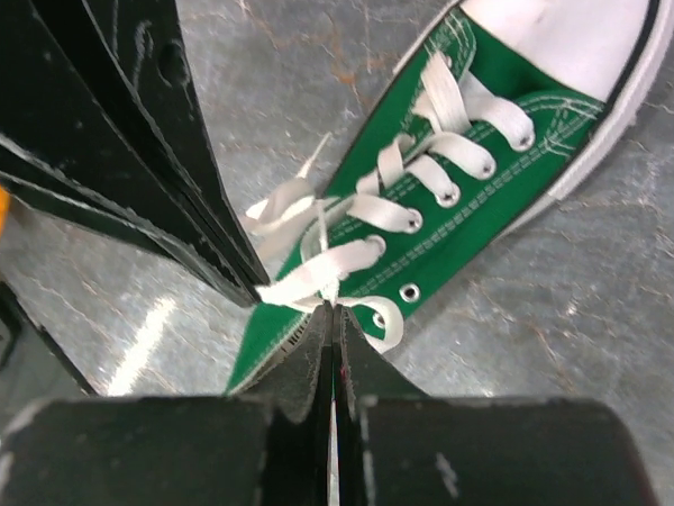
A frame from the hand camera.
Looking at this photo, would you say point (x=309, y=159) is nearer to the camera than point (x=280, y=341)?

Nope

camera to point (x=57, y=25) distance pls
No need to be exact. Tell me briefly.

Looks like 3 inches.

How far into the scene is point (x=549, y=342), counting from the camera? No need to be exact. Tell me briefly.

About 8 inches from the camera.

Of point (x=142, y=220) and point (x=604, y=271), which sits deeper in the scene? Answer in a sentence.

It would be point (x=604, y=271).

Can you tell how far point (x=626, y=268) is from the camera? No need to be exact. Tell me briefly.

Approximately 7 inches.

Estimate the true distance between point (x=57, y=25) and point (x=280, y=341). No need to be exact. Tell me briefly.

6 inches

